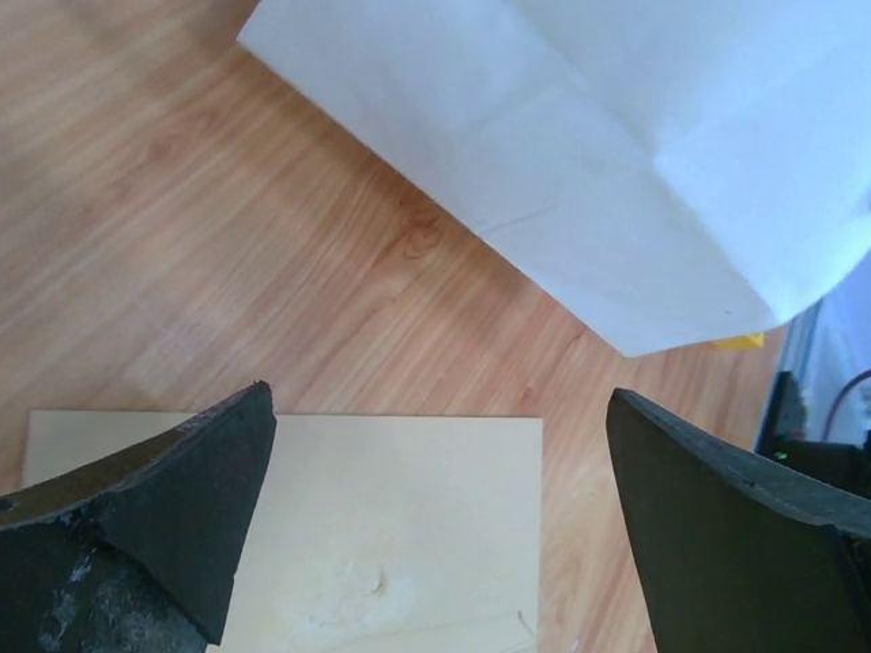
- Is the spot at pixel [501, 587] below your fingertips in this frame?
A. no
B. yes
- B
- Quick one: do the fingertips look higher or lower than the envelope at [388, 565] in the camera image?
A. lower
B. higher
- B
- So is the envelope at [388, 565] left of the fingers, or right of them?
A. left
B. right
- A
